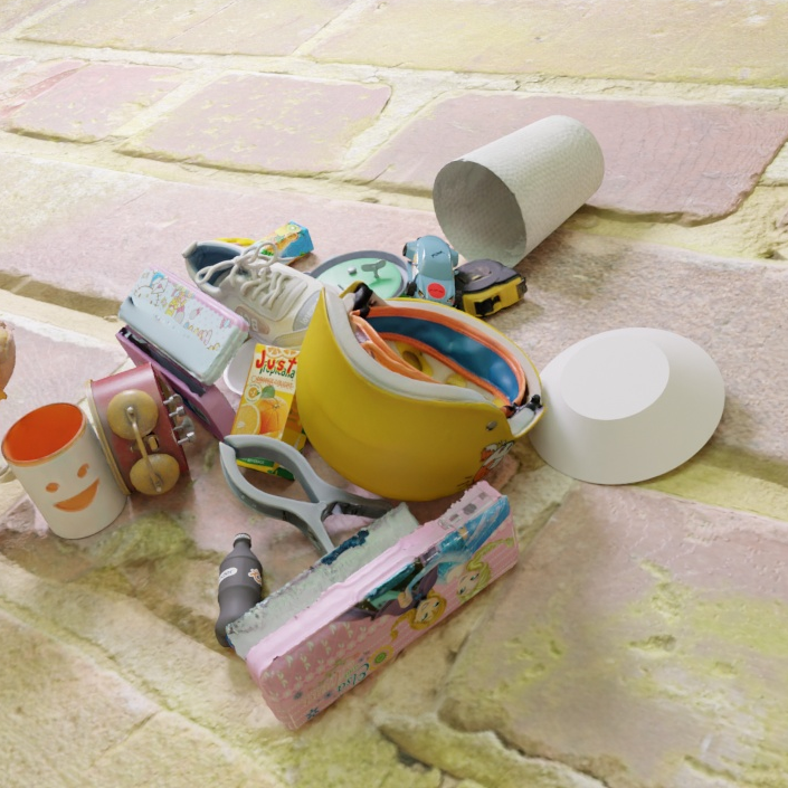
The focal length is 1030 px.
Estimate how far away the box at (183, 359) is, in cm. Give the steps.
Edge pixels: (119, 308), (234, 415)
Real size ≈ 16.0 cm
Apparent size = √((234 − 119)² + (415 − 308)²) = 157 px
Depth = focal length × real size ÷ apparent size = 1030 × 16.0 ÷ 157 = 105.0 cm
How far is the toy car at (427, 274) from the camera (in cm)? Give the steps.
Edge pixels: (433, 235), (434, 301)
Real size ≈ 6.9 cm
Apparent size = √((434 − 433)² + (301 − 235)²) = 66 px
Depth = focal length × real size ÷ apparent size = 1030 × 6.9 ÷ 66 = 107.7 cm
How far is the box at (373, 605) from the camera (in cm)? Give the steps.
Edge pixels: (255, 682), (507, 497)
Real size ≈ 24.0 cm
Apparent size = √((507 − 255)² + (682 − 497)²) = 313 px
Depth = focal length × real size ÷ apparent size = 1030 × 24.0 ÷ 313 = 79.0 cm
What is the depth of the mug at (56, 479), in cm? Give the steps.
Edge pixels: (31, 410), (97, 533)
Real size ≈ 13.1 cm
Apparent size = √((97 − 31)² + (533 − 410)²) = 140 px
Depth = focal length × real size ÷ apparent size = 1030 × 13.1 ÷ 140 = 96.4 cm
